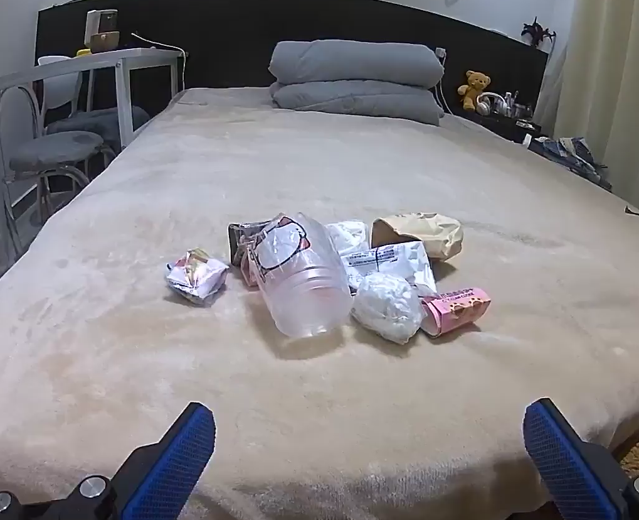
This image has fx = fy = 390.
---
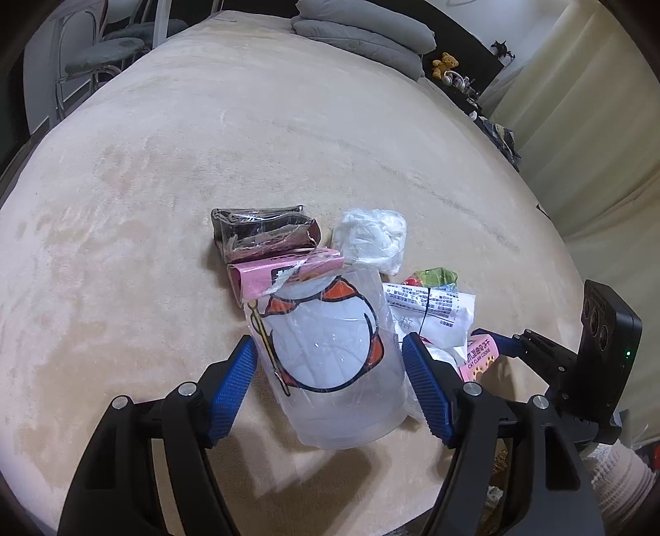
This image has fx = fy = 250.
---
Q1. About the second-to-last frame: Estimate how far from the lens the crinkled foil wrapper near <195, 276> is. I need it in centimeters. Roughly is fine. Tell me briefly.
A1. About 31cm.

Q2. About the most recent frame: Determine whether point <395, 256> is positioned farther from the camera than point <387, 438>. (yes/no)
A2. Yes.

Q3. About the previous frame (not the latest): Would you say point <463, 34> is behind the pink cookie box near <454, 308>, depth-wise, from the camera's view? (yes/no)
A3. Yes.

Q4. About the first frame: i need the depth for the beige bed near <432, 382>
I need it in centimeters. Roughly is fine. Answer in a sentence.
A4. That's 27cm.

